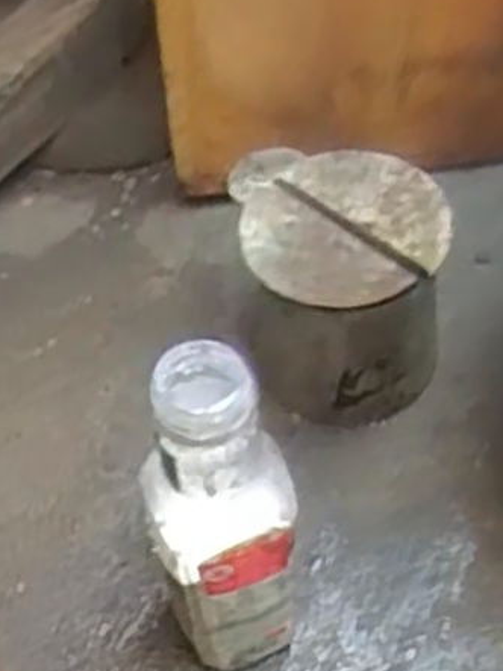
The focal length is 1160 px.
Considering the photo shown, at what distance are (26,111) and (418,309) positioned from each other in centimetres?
29.9

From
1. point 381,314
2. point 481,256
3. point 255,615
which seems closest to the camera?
point 255,615

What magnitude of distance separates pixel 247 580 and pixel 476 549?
0.533 feet

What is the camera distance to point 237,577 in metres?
0.490

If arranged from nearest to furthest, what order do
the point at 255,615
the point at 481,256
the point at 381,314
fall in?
the point at 255,615, the point at 381,314, the point at 481,256

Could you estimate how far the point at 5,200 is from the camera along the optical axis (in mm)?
757

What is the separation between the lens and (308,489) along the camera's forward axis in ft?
2.099

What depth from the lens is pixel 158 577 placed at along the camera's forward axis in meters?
0.600

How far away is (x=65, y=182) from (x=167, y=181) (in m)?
0.071

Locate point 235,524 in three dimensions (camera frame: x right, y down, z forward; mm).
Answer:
(-7, 78, 473)

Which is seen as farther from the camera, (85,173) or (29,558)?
(85,173)

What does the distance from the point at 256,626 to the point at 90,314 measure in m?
0.251

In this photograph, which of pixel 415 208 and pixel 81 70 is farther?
pixel 81 70

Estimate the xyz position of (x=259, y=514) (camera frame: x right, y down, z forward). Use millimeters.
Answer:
(4, 74, 475)

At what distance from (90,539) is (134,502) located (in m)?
0.032

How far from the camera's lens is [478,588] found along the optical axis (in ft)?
1.941

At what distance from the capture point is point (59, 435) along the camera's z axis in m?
0.667

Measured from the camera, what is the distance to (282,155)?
0.651m

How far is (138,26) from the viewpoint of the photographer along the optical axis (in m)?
0.773

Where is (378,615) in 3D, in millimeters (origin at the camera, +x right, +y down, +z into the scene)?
(65, 143, 581)

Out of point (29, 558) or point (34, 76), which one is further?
point (34, 76)

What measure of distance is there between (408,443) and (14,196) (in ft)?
0.999

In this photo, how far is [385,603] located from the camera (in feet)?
1.919
